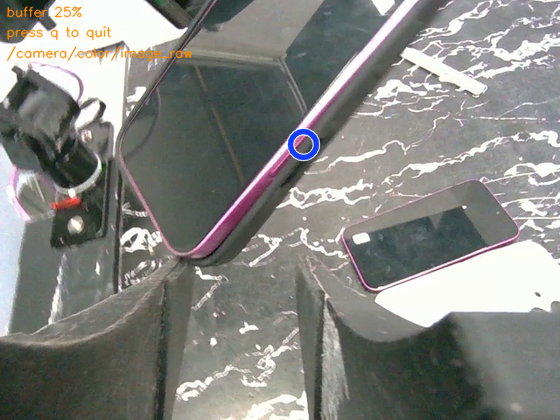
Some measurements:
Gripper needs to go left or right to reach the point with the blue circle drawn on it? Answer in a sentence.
In the photo, the point with the blue circle drawn on it is found to the right of the gripper.
